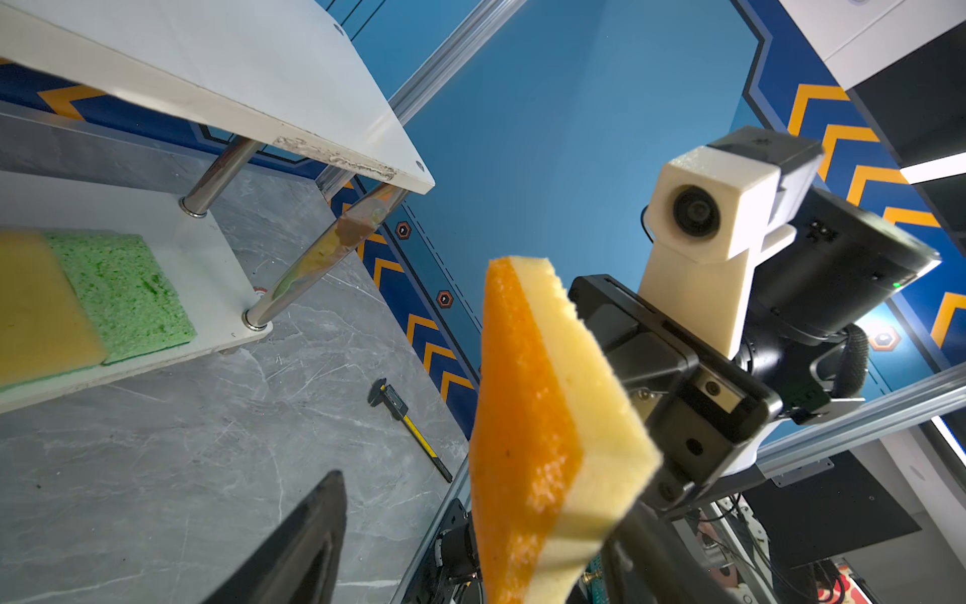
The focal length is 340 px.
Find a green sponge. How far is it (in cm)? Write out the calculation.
Location: (126, 292)
Endpoints: (96, 233), (152, 352)
Span in the image = sqrt((152 - 96)^2 + (352 - 233)^2) = 132 px
Physical span ≈ 11.8 cm
Distance from the camera = focal length * physical span / span in the image = 340 * 11.8 / 132 = 30.4 cm
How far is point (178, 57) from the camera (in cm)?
13.0
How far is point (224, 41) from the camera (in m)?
0.161
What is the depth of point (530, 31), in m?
0.718
